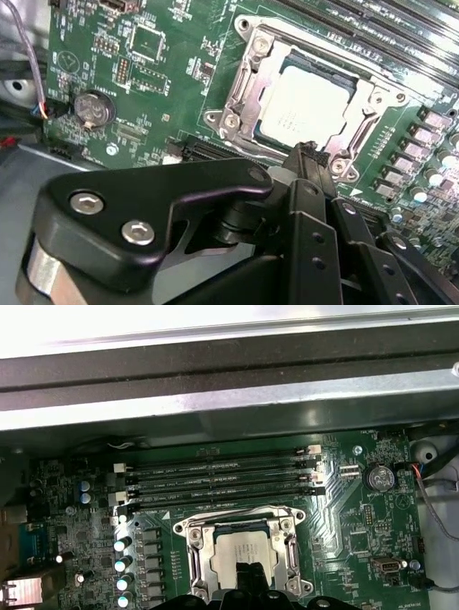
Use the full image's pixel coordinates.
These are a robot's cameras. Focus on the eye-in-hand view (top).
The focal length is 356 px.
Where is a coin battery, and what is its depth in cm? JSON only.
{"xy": [93, 108], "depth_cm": 20.5}
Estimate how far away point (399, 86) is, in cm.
19.4
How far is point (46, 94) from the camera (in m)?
0.209
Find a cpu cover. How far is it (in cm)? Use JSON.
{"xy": [238, 95], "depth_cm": 19.6}
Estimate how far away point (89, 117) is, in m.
0.208
